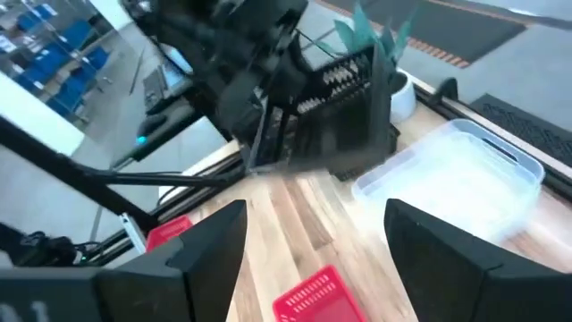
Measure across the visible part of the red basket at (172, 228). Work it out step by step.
Actual span: about 11.1 cm
Opposite edges: (148, 242), (188, 219)
Span in pixels = sqrt((188 - 148)^2 + (242 - 219)^2) = 46 px
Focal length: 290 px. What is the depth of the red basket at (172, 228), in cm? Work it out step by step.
Depth = focal length * actual span / span in pixels = 290 * 11.1 / 46 = 70.0 cm
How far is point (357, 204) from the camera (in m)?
0.560
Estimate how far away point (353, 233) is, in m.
0.526
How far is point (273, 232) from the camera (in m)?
0.608
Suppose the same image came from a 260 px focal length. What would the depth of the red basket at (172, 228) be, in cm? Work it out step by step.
Depth = focal length * actual span / span in pixels = 260 * 11.1 / 46 = 62.7 cm
